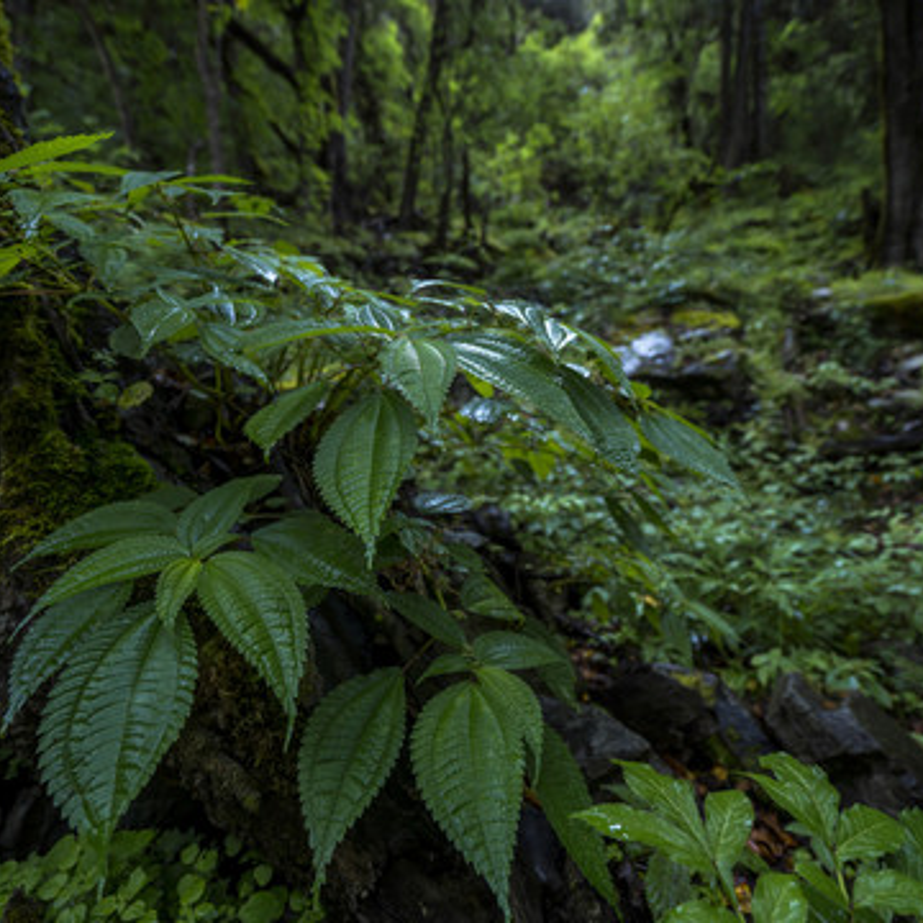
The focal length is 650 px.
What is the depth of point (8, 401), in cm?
55.2
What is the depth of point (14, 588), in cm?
50.2
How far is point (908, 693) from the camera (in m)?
0.930
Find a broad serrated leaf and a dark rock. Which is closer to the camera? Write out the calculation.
Broad serrated leaf: at (116, 716), depth ≈ 34.8 cm
Dark rock: at (875, 760), depth ≈ 77.6 cm
Compare the depths: 34.8 < 77.6
Answer: broad serrated leaf
